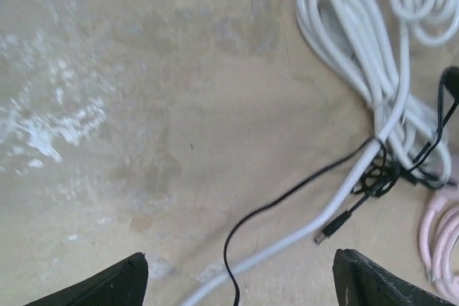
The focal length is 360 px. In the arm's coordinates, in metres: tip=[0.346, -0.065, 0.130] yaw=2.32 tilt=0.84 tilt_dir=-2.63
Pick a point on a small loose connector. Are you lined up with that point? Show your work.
Small loose connector: pixel (331, 229)
Where the gripper would land if lowered straight down: (211, 224)
Offset right in the image ≈ 0.095 m
Offset up in the image ≈ -0.006 m
Image right, in the arm's axes = (cos(yaw), sin(yaw)) = (cos(2.32), sin(2.32)) = (-0.681, 0.732)
Image up, in the arm's axes = (-sin(yaw), cos(yaw)) = (-0.732, -0.681)
Move = offset right × image right + offset up × image up = 0.095 × (-0.681, 0.732) + (-0.006) × (-0.732, -0.681) = (-0.060, 0.074) m
New position = tip + move = (0.346, -0.065) + (-0.060, 0.074) = (0.286, 0.009) m
Distance to move = √((-0.060)² + 0.074²) = 0.095 m
Lined up (within 0.02 m)? 0.095 ≥ 0.02, so no
